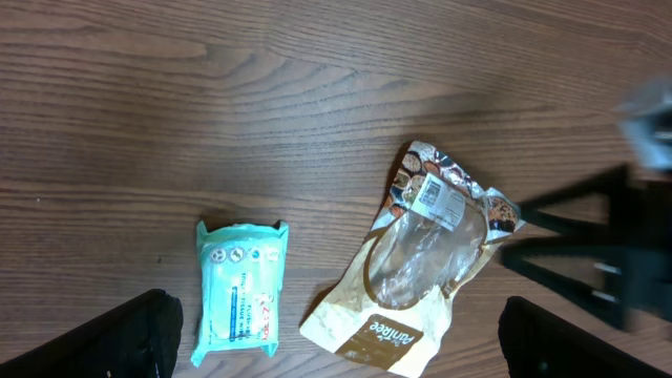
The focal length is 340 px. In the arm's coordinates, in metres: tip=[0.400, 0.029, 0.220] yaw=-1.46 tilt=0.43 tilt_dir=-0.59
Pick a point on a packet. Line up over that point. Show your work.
Packet: pixel (242, 250)
Spot straight below the gripper: (265, 194)
Offset right in the image ≈ -0.022 m
Offset up in the image ≈ -0.045 m
Image right, in the arm's axes = (cos(yaw), sin(yaw)) = (cos(-1.46), sin(-1.46)) = (0.111, -0.994)
Image up, in the arm's axes = (-sin(yaw), cos(yaw)) = (0.994, 0.111)
Move = offset right × image right + offset up × image up = -0.022 × (0.111, -0.994) + (-0.045) × (0.994, 0.111) = (-0.047, 0.017) m
New position = tip + move = (0.400, 0.029) + (-0.047, 0.017) = (0.353, 0.046) m
Distance to move = √((-0.047)² + 0.017²) = 0.050 m
Lined up before moving (within 0.02 m)? 0.050 ≥ 0.02, so no
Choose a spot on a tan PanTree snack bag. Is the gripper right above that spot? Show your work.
Tan PanTree snack bag: pixel (379, 321)
Spot straight below the gripper: (265, 194)
Offset right in the image ≈ 0.104 m
Offset up in the image ≈ -0.124 m
Image right, in the arm's axes = (cos(yaw), sin(yaw)) = (cos(-1.46), sin(-1.46)) = (0.111, -0.994)
Image up, in the arm's axes = (-sin(yaw), cos(yaw)) = (0.994, 0.111)
Move = offset right × image right + offset up × image up = 0.104 × (0.111, -0.994) + (-0.124) × (0.994, 0.111) = (-0.112, -0.117) m
New position = tip + move = (0.400, 0.029) + (-0.112, -0.117) = (0.288, -0.088) m
Distance to move = √((-0.112)² + (-0.117)²) = 0.162 m
Lined up (within 0.02 m)? 0.162 ≥ 0.02, so no
